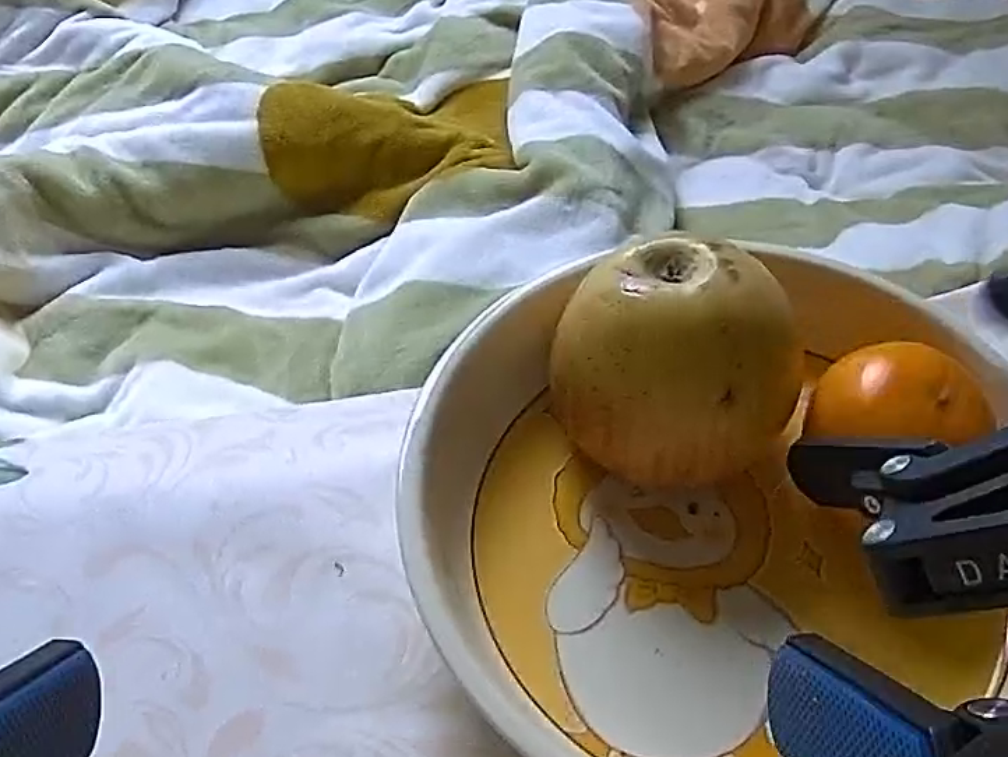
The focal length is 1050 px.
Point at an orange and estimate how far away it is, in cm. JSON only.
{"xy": [885, 390], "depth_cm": 25.4}
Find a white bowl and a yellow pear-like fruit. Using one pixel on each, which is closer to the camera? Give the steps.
White bowl: pixel (489, 377), depth ≈ 29.2 cm
Yellow pear-like fruit: pixel (676, 365), depth ≈ 25.6 cm
Depths: 25.6 < 29.2
Closer: yellow pear-like fruit
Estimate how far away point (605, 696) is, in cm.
24.9
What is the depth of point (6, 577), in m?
0.276
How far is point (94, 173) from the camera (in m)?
0.634
